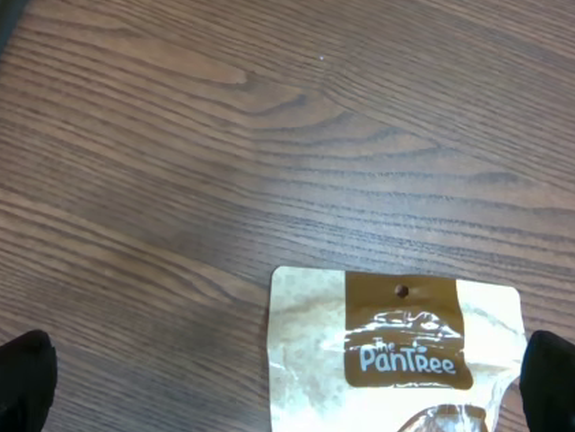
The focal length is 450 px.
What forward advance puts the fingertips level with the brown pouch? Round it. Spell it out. eleven centimetres
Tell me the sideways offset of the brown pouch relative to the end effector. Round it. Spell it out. right: six centimetres
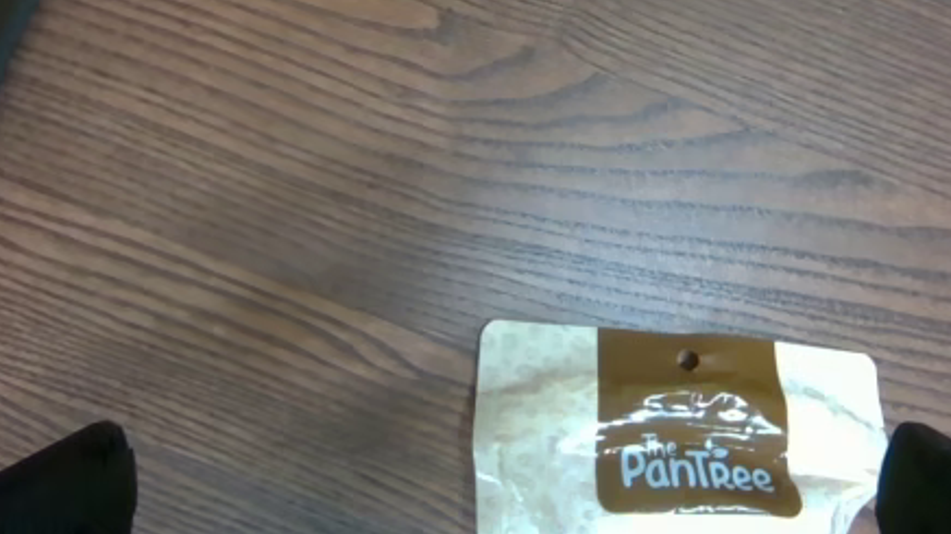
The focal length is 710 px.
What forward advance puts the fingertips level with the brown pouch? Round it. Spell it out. eleven centimetres
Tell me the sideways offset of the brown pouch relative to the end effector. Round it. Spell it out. right: six centimetres
